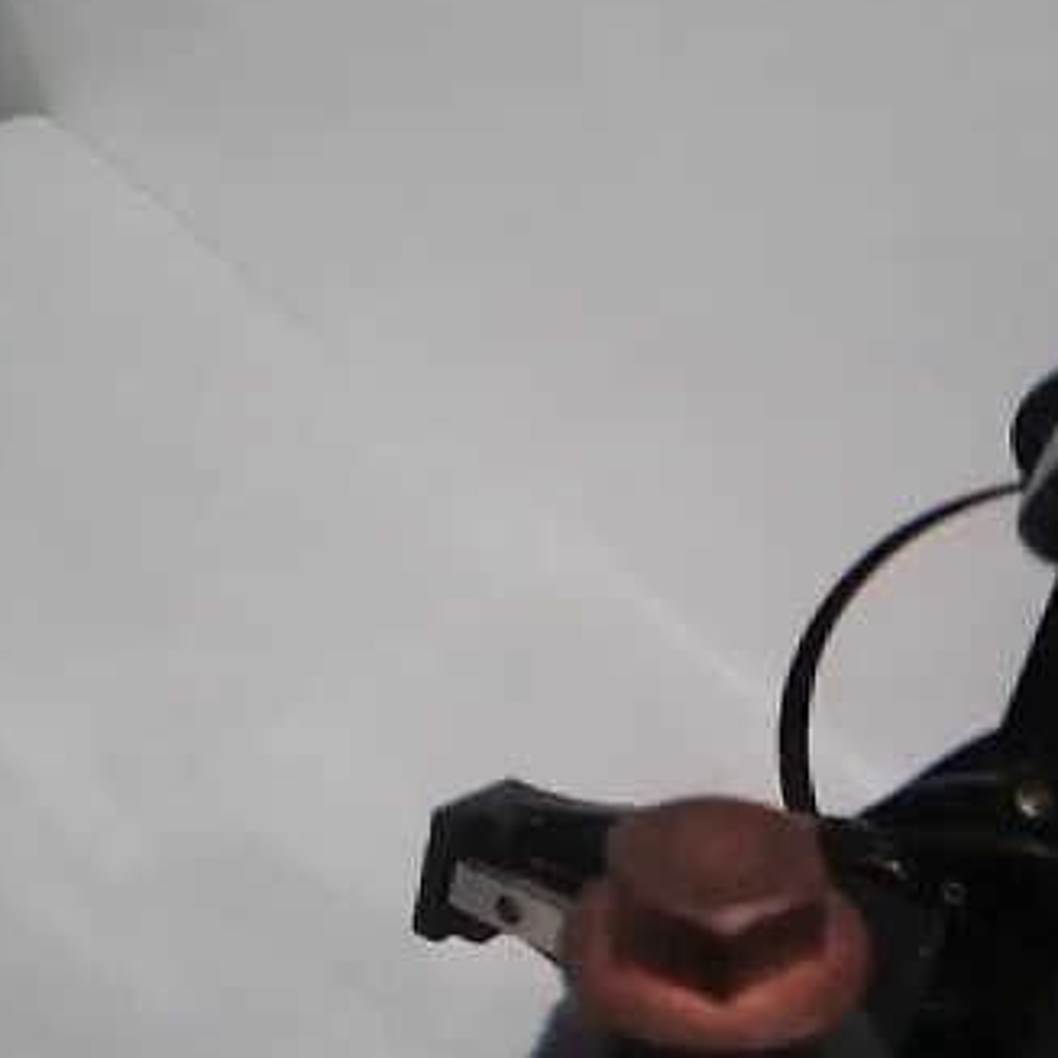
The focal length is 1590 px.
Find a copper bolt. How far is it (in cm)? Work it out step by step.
Position in the image: (719, 939)
Edge pixels: (571, 925), (859, 925)
Size in pixels = 859 − 571 = 288 px
True size ≈ 1.8 cm
Depth = focal length × true size ÷ size in pixels = 1590 × 1.8 ÷ 288 = 9.9 cm
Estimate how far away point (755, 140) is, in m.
0.677
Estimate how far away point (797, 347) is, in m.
0.705
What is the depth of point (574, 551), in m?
0.734
